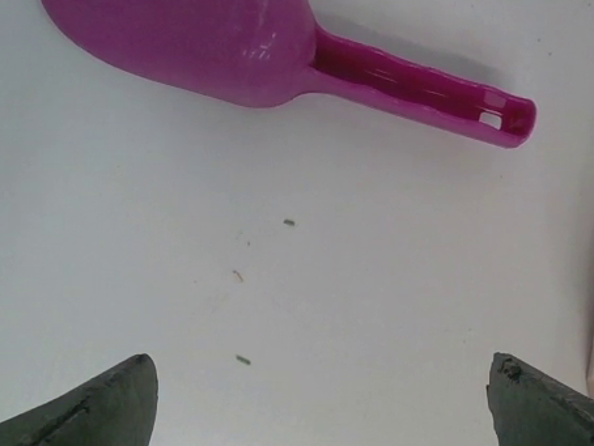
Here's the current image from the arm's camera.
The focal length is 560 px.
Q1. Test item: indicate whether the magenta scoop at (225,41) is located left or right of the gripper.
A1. left

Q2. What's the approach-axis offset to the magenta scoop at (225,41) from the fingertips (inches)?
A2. 5.7 inches

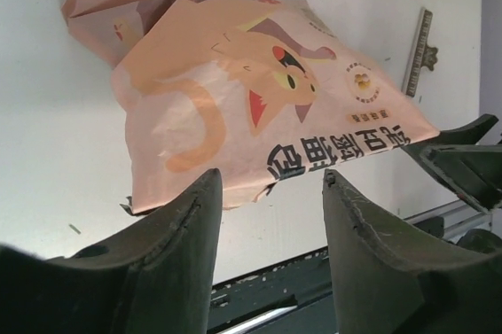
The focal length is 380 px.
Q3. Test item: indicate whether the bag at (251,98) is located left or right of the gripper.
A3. left

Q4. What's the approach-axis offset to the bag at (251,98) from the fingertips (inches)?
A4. 3.8 inches

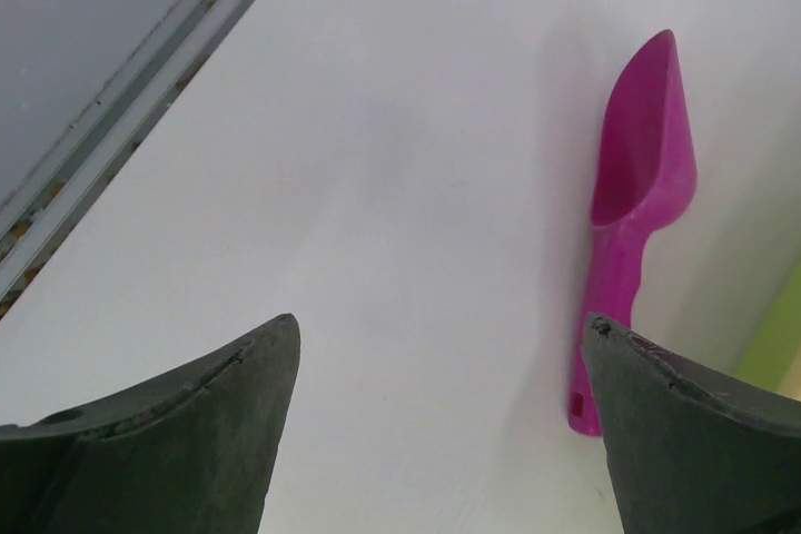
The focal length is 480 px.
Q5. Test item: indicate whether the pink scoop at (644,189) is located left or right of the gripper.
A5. right

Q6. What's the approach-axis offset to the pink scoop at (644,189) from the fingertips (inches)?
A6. 4.3 inches

